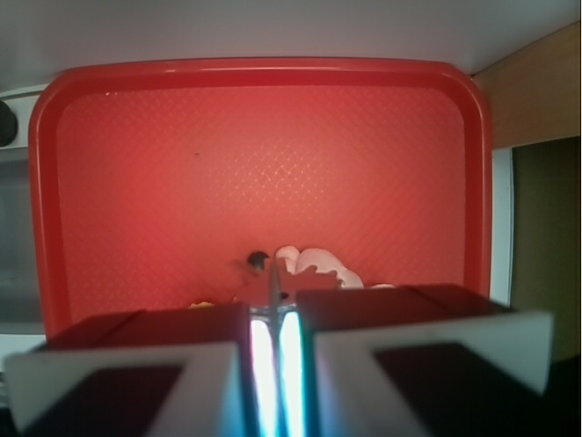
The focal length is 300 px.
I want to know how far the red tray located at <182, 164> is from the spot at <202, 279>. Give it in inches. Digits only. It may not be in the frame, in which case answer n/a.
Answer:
4.0
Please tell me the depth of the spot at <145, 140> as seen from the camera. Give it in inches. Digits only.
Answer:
10.1
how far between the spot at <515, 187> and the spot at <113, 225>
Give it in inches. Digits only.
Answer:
15.2
